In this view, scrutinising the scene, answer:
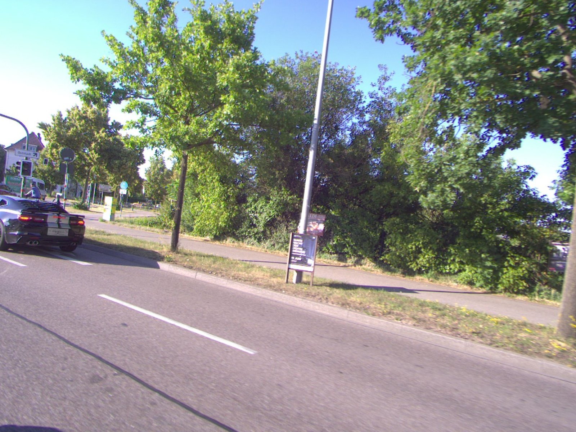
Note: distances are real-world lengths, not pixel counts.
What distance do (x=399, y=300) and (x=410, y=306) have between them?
0.57m

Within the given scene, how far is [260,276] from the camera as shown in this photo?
9.27 metres

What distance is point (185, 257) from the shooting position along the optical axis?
35.1ft

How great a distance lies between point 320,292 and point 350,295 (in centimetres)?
88

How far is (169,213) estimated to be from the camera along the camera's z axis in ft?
71.9

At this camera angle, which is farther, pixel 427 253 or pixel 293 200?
pixel 293 200

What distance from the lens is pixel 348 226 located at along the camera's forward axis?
13.8 metres

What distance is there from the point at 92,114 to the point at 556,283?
3362 cm

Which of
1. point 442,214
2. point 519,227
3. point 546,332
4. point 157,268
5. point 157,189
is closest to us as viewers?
point 546,332

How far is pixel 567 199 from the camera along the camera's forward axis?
7849 mm

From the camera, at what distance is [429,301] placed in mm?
8638

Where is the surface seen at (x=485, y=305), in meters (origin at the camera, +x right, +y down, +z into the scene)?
(5.04, 2.20, 9.18)

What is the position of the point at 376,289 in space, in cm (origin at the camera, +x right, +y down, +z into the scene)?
(231, 188, 937)

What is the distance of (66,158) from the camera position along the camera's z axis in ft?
54.9

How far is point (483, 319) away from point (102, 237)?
502 inches

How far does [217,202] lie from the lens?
17.4 m

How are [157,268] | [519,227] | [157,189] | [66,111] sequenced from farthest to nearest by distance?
1. [157,189]
2. [66,111]
3. [519,227]
4. [157,268]

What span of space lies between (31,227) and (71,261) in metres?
1.14

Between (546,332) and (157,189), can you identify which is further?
(157,189)

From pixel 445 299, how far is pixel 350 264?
179 inches

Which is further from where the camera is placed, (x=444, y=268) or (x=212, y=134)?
(x=444, y=268)

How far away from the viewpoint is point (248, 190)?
19.3 m

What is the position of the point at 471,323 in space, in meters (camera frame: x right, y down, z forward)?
(3.58, 2.02, 6.98)
